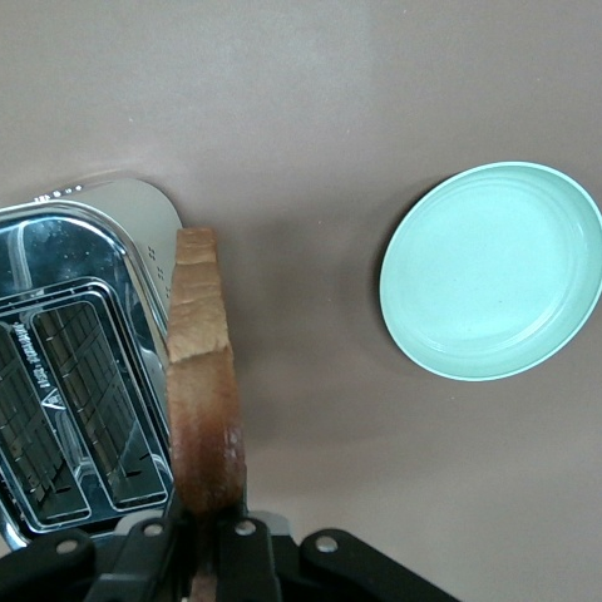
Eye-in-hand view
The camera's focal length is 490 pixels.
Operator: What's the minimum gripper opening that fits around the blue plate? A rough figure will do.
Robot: 0.20m
